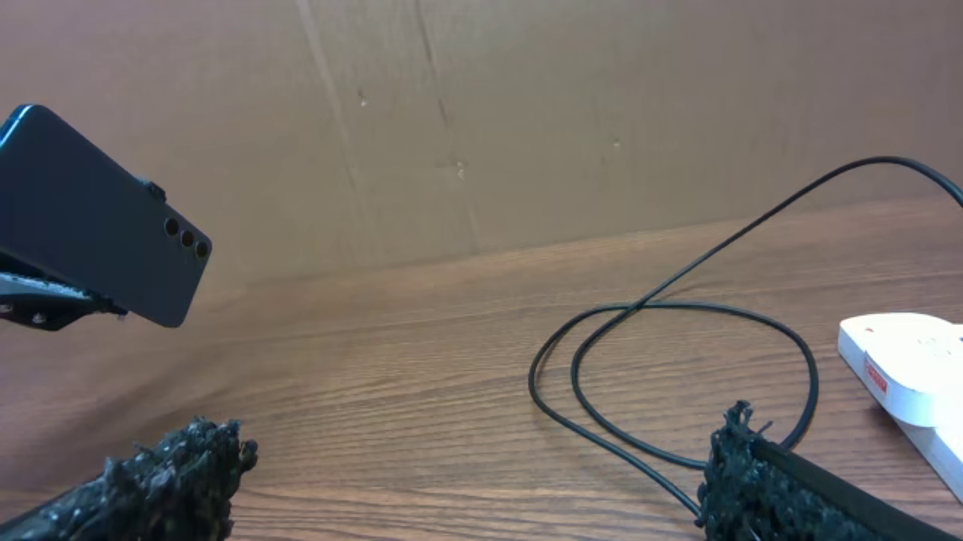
How far is it, along the gripper's heading, from the fingertips to the slim rectangular phone?
Answer:
I'd say 0.197 metres.
Can you confirm the slim rectangular phone lies to the right of the end effector?
Answer:
no
